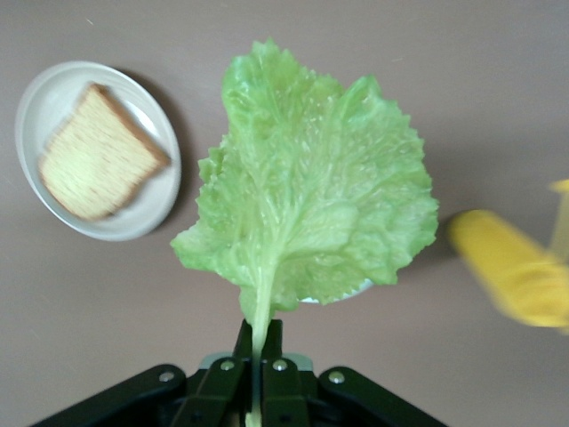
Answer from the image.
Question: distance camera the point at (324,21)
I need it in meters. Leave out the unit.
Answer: 0.336

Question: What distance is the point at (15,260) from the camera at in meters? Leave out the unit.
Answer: 0.485

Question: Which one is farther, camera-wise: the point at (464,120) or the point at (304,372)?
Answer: point at (464,120)

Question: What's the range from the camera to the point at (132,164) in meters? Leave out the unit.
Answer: 0.385

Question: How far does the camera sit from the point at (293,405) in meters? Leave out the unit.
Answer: 0.091

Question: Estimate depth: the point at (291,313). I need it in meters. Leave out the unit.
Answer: 0.434

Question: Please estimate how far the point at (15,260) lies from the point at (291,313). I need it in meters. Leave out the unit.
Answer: 0.399

